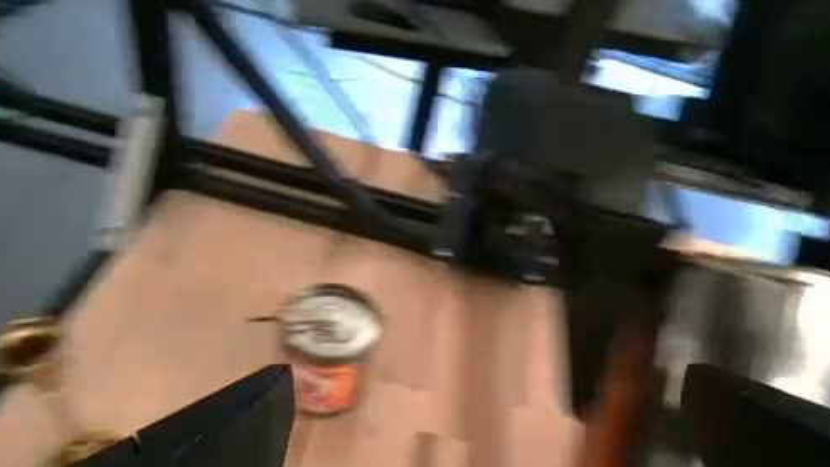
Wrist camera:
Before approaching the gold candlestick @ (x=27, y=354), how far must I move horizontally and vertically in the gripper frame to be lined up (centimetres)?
The gripper should go 22.7 cm left and 7.3 cm down.

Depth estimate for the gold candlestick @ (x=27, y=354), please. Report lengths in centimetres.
27.7 cm, roughly.

